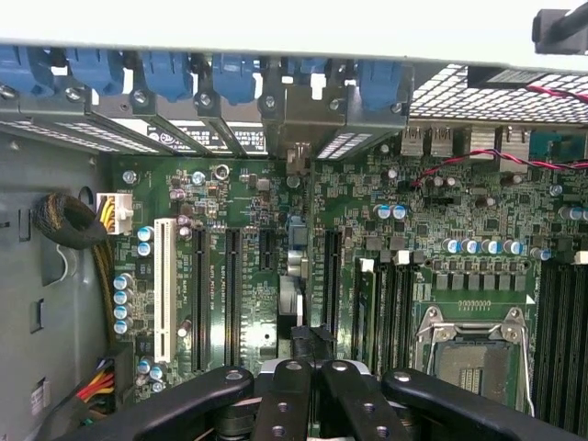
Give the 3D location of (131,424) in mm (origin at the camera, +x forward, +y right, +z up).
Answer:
(79, -36, -44)

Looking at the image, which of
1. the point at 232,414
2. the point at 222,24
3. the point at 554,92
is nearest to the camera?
the point at 222,24

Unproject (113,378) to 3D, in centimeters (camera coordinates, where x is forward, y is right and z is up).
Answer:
(20.6, -10.3, -8.8)

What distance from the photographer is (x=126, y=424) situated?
79 millimetres

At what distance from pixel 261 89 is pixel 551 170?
215 mm

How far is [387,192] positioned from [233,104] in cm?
14.0

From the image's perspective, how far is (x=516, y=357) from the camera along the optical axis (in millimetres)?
238

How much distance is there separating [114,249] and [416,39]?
0.206 meters

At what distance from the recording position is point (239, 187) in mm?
224

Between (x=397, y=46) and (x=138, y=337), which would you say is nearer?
(x=397, y=46)

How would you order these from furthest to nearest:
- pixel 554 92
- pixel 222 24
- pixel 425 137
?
pixel 425 137 > pixel 554 92 > pixel 222 24

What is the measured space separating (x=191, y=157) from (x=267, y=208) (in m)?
0.056

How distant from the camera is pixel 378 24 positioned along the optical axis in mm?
74

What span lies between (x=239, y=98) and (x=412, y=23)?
5.3 centimetres

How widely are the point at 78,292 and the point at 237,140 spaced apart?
0.124 metres

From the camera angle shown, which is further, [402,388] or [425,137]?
[425,137]

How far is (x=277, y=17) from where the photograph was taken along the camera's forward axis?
7.3cm

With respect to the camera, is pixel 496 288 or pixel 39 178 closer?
pixel 39 178

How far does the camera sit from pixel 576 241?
0.234 m

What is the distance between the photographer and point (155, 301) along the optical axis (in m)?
0.214

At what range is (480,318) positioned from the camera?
0.235 m

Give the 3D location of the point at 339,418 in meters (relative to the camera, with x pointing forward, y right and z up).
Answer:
(0.088, 0.011, -0.048)

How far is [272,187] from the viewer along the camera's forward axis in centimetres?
22.5
